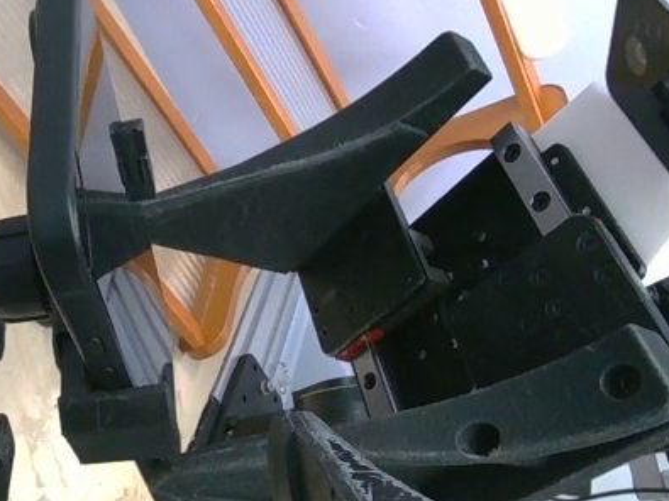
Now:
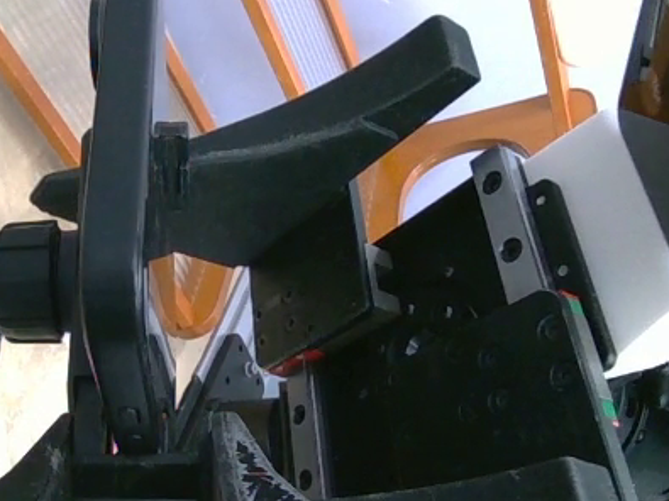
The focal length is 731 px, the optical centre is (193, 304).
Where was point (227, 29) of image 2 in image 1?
[214, 68]
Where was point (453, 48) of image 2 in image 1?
moved
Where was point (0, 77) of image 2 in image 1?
[1, 125]
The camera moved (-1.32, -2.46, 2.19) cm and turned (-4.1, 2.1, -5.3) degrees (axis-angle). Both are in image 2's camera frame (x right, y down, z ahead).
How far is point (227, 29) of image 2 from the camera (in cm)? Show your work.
In image 1: (214, 68)
Lens distortion: small
Corrected for the turn = (214, 68) rotated by (4.1, -2.1, 5.3) degrees = (212, 11)
Disparity in y = 11 − 29 = -18 px
Pixels from centre = 11 − 304 = -293 px
Depth = (focal length × move down − pixels from centre × move ahead) / disparity = (731 × (-2.46) − (-293) × 2.19) / (-18) = (-1798.26 − (-641.67)) / (-18) = -1156.59 / (-18) = 64.3 cm
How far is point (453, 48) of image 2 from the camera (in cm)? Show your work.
In image 1: it moved, so can't triangulate
Depth by eye ≈ 17.6 cm
